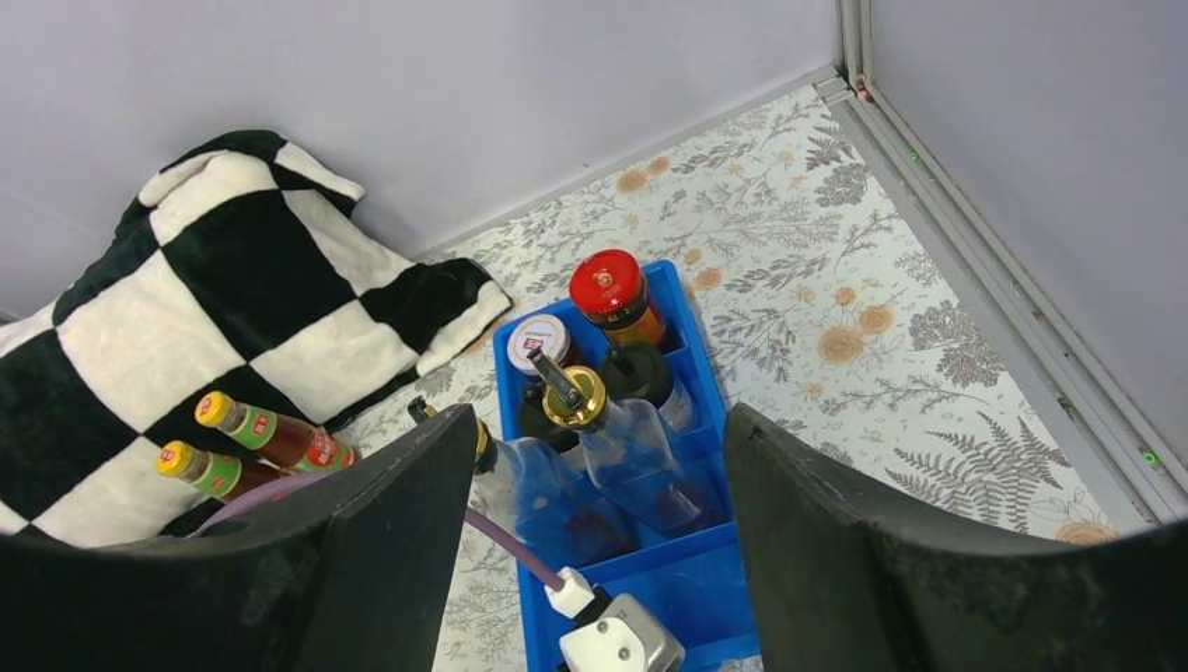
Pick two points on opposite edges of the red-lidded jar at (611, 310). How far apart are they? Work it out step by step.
Real size ≈ 5.7 cm
Edge pixels: (590, 321), (649, 291)
Size in the image = sqrt((649 - 590)^2 + (321 - 291)^2) = 66 px
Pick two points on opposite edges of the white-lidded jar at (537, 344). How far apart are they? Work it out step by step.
Real size ≈ 6.7 cm
Edge pixels: (506, 353), (571, 336)
Size in the image = sqrt((571 - 506)^2 + (353 - 336)^2) = 67 px
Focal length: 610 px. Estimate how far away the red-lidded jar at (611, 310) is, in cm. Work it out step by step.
Distance from the camera = focal length * real size / size in the image = 610 * 5.7 / 66 = 52.7 cm
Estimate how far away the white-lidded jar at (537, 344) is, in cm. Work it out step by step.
Distance from the camera = focal length * real size / size in the image = 610 * 6.7 / 67 = 61.0 cm
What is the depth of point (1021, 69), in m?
0.472
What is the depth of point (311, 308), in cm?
67.8
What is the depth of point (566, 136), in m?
0.789
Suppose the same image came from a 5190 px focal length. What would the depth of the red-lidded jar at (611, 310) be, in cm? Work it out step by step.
Distance from the camera = focal length * real size / size in the image = 5190 * 5.7 / 66 = 448.2 cm
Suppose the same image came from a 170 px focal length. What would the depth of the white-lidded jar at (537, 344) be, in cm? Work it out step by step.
Distance from the camera = focal length * real size / size in the image = 170 * 6.7 / 67 = 17.0 cm
